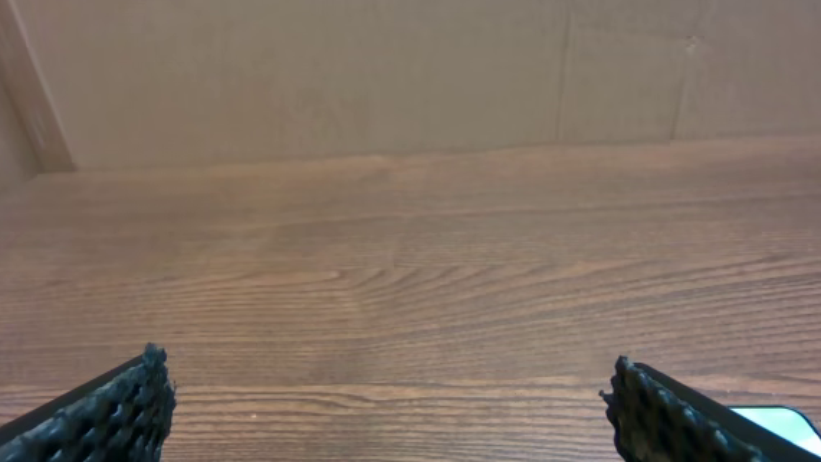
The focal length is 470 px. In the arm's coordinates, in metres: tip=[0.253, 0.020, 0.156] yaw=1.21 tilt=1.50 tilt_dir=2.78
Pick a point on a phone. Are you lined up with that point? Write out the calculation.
Phone: pixel (798, 429)
Spot straight below the gripper: below the picture
Gap right in the picture ~ 0.157 m
Gap up in the picture ~ 0.054 m
Picture right, in the arm's axes = (cos(yaw), sin(yaw)) = (cos(1.21), sin(1.21)) = (0.353, 0.936)
Picture up, in the arm's axes = (-sin(yaw), cos(yaw)) = (-0.936, 0.353)
Move = gap right * picture right + gap up * picture up = 0.157 * (0.353, 0.936) + 0.054 * (-0.936, 0.353) = (0.005, 0.166) m
Target = tip + move = (0.253, 0.020) + (0.005, 0.166) = (0.258, 0.186) m
Length of the move = sqrt(0.005**2 + 0.166**2) = 0.166 m
Lined up (within 0.02 m)? 0.166 >= 0.02, so no
